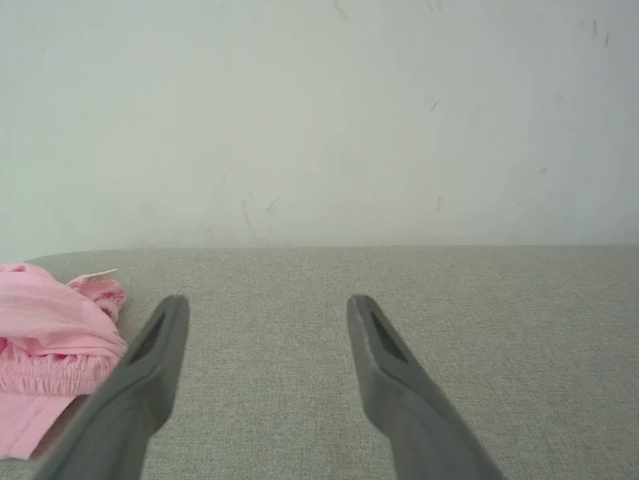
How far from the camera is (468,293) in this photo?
36.9 cm

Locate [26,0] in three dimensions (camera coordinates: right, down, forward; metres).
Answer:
(-0.331, -0.272, 0.432)

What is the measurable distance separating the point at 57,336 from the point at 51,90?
38.9cm

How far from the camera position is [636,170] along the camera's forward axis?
56.7 centimetres

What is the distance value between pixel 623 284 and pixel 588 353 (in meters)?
0.128

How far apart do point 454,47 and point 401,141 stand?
0.387ft

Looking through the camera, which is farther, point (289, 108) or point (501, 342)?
point (289, 108)

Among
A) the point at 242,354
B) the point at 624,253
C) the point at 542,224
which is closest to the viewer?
the point at 242,354

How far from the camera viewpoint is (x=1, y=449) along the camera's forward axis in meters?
0.214

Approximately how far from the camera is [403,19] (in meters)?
0.464

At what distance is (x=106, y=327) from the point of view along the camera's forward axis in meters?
0.274

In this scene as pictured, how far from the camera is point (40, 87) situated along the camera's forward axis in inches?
18.93

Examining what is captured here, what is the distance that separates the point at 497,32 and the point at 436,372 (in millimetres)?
392

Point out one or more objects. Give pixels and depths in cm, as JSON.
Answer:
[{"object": "gathered waistband", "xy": [35, 376], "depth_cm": 22.9}, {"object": "small white label", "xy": [94, 277], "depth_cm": 32.8}]

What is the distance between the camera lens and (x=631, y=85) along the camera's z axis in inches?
20.04

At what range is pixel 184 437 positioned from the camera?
234 millimetres

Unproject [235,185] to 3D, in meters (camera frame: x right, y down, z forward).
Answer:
(-0.117, -0.074, 0.560)

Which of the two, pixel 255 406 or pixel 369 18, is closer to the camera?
pixel 255 406
